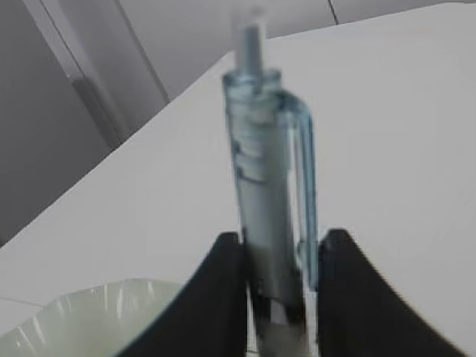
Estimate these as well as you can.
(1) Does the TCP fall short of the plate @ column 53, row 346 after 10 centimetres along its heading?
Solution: Yes
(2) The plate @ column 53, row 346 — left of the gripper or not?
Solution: Yes
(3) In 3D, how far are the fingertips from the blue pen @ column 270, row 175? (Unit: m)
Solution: 0.03 metres
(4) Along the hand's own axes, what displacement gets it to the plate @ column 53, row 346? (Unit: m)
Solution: Left by 0.15 metres, down by 0.23 metres, forward by 0.20 metres
